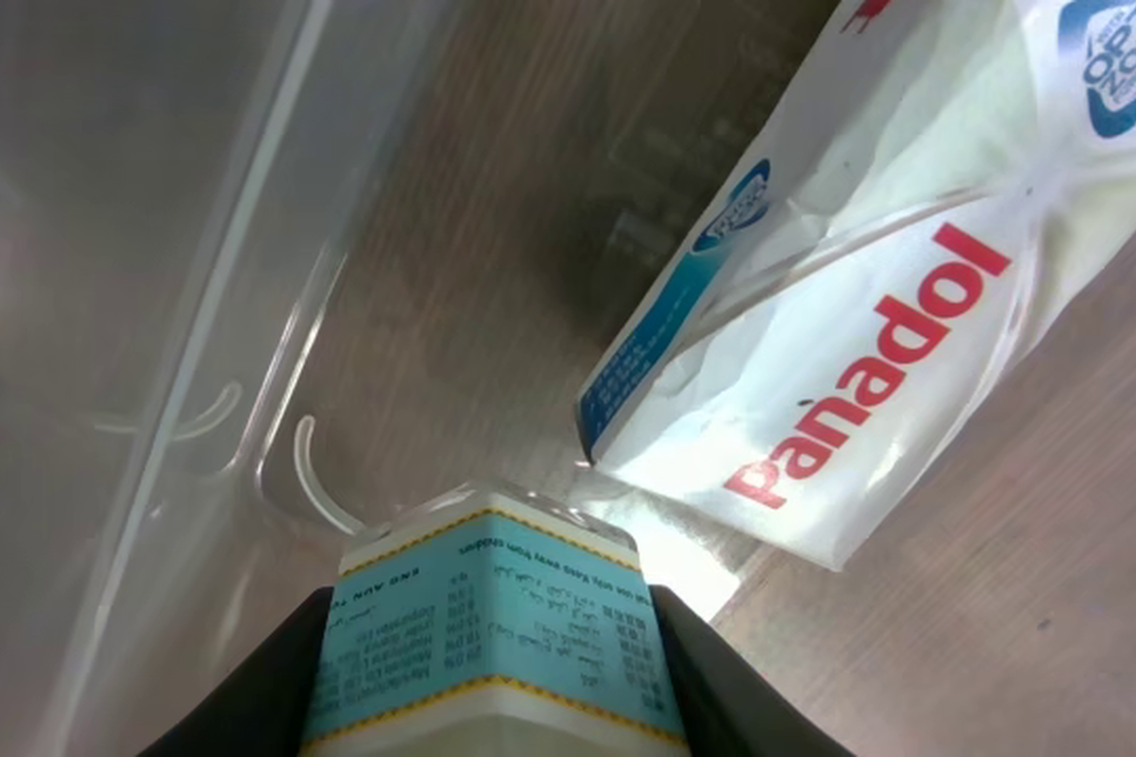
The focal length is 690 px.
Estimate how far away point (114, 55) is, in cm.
11.0
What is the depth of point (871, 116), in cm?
8.1
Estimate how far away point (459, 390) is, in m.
0.136
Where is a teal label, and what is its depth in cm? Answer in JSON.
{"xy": [491, 608], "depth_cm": 7.0}
